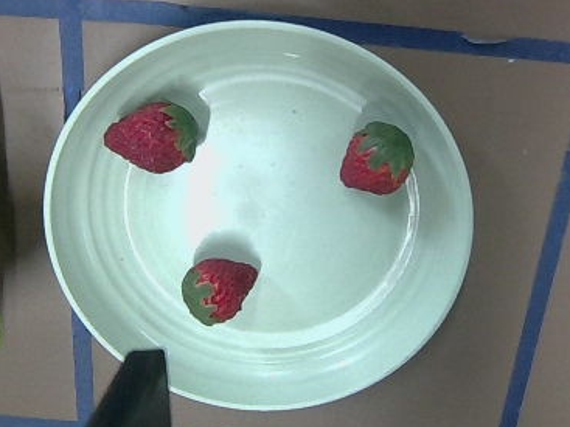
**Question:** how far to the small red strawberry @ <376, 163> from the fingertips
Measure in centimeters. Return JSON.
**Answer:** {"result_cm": 16.2}

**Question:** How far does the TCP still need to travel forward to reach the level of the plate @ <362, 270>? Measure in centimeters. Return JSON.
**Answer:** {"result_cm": 19.9}

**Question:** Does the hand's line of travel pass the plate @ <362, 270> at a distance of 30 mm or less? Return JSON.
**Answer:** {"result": false}

